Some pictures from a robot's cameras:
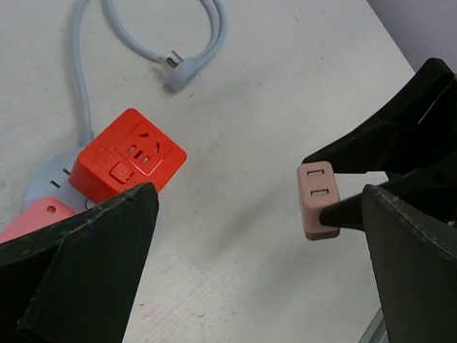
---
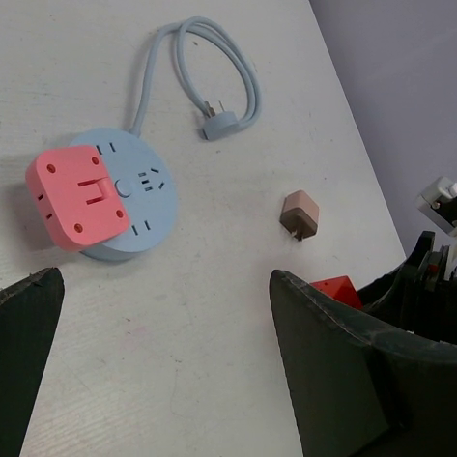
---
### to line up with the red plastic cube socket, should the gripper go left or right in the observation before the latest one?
left

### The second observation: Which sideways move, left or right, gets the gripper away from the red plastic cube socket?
right

